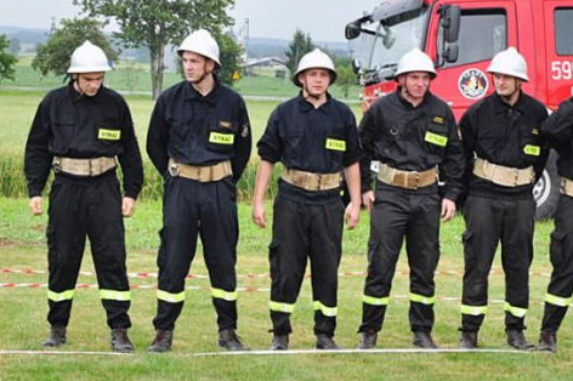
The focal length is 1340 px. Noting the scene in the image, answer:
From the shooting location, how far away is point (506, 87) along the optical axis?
29.5 feet

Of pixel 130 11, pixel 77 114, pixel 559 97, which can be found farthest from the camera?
pixel 130 11

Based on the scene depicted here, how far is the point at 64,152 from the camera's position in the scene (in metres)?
8.57

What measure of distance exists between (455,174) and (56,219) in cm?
269

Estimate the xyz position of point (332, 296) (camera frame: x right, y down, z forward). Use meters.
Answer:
(0.30, 0.71, 8.95)

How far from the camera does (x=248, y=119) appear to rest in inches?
354

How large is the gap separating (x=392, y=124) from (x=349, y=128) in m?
0.33

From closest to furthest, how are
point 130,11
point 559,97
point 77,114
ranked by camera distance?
point 77,114 → point 559,97 → point 130,11

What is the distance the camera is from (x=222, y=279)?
8821mm

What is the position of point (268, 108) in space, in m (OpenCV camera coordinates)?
(-0.79, -3.66, 60.07)

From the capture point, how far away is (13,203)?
19.4m

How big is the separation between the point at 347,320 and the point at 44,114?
3183 mm

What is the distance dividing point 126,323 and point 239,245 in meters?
7.19

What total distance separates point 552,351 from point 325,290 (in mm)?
1566

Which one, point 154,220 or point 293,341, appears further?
point 154,220

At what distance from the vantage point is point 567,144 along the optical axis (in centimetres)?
909

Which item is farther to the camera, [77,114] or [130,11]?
[130,11]

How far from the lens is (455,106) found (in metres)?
17.4

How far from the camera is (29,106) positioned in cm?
5272

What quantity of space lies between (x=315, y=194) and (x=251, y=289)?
3.63m

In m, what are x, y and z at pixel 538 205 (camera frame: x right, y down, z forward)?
(3.35, 0.20, 18.01)

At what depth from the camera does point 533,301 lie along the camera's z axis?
39.0 ft

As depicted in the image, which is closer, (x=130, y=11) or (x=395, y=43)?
(x=395, y=43)
